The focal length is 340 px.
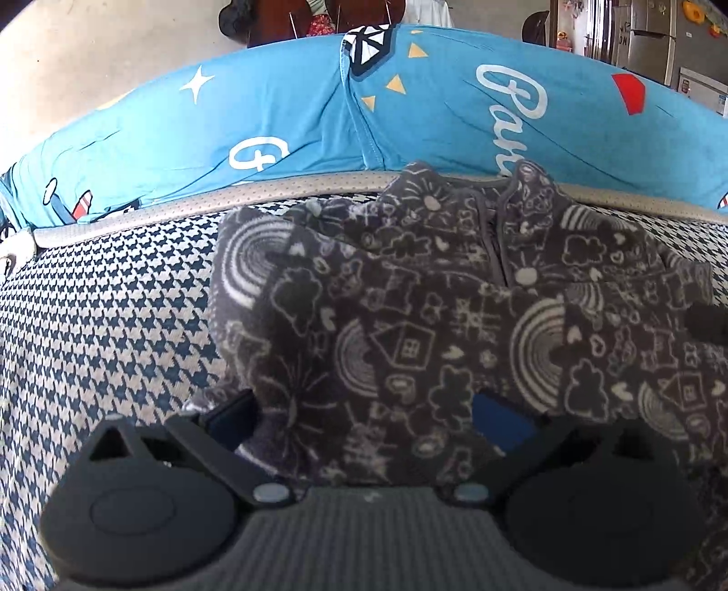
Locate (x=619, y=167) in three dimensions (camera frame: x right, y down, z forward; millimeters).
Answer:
(311, -182, 311)

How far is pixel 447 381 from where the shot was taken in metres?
0.18

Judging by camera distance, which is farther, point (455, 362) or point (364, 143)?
point (364, 143)

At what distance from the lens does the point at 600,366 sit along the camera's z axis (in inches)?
6.64

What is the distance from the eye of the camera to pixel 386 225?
0.27 meters

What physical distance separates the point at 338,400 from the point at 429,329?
0.07 m

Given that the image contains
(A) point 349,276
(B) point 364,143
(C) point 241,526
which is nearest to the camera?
(C) point 241,526

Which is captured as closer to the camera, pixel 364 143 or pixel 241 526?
pixel 241 526

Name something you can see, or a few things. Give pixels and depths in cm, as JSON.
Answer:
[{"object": "tan piping", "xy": [182, 212], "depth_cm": 35.1}, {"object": "grey doodle-print fleece jacket", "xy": [455, 318], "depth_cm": 20.0}, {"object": "blue printed cover", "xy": [282, 118], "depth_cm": 32.1}, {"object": "houndstooth cushion", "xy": [114, 318], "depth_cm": 25.2}]

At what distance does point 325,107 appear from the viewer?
314 mm

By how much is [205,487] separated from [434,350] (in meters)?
0.15

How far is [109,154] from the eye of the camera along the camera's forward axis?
1.101ft

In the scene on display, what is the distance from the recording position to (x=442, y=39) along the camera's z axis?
0.896ft

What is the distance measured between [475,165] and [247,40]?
165.8 cm

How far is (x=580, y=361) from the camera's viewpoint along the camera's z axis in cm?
17.3

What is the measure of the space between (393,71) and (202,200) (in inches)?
10.35

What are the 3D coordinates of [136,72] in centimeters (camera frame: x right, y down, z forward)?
(-87.3, -89.4, 78.3)

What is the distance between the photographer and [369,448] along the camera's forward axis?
0.16 m
